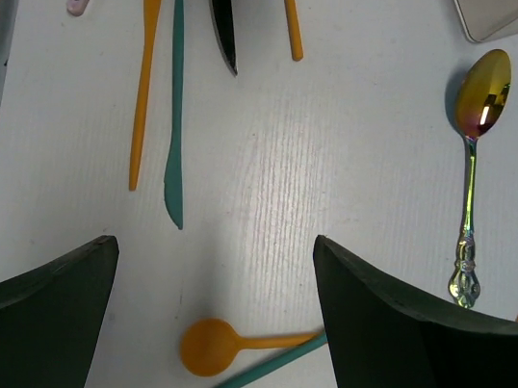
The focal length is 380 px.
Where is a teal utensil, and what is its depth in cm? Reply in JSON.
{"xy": [173, 177], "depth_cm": 29.2}
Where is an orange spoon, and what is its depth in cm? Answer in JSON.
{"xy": [212, 344], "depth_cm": 27.5}
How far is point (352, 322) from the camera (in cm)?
10.5
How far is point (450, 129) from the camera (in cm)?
31.2
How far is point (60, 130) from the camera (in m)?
0.288
